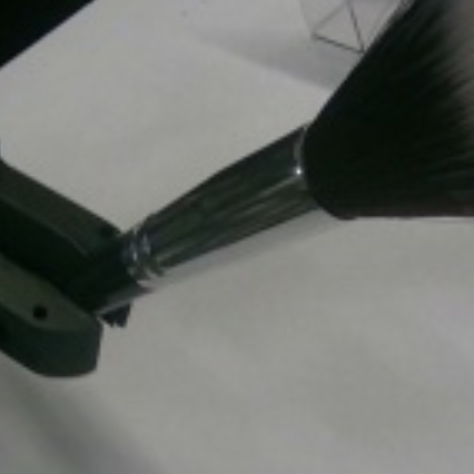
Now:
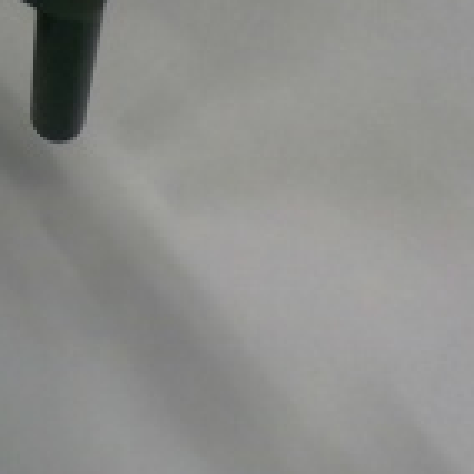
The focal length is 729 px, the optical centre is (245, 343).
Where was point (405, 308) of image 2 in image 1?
[399, 470]
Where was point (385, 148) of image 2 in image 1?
[365, 342]
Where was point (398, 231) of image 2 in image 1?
[385, 408]
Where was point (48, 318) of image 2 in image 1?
out of view
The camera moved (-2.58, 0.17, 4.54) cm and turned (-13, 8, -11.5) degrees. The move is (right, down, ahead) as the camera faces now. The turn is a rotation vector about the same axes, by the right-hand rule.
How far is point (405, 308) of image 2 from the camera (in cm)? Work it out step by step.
Same point in image 1: (399, 470)
Lens distortion: small
Corrected for the turn = (399, 470) rotated by (13, -8, 11.5) degrees = (283, 320)
Parallax in x = 283 - 405 = -122 px
Pixels from centre = 283 - 245 = 38 px
Depth = (focal length × move right - pixels from centre × move ahead) / parallax = (729 × (-2.58) - 38 × 4.54) / (-122) = (-1880.82 - 172.52) / (-122) = -2053.34 / (-122) = 16.8 cm
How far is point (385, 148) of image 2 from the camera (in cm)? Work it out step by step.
Same point in image 1: (365, 342)
Lens distortion: small
Corrected for the turn = (365, 342) rotated by (13, -8, 11.5) degrees = (279, 190)
Parallax in x = 279 - 385 = -106 px
Pixels from centre = 279 - 245 = 34 px
Depth = (focal length × move right - pixels from centre × move ahead) / parallax = (729 × (-2.58) - 34 × 4.54) / (-106) = (-1880.82 - 154.36) / (-106) = -2035.18 / (-106) = 19.2 cm
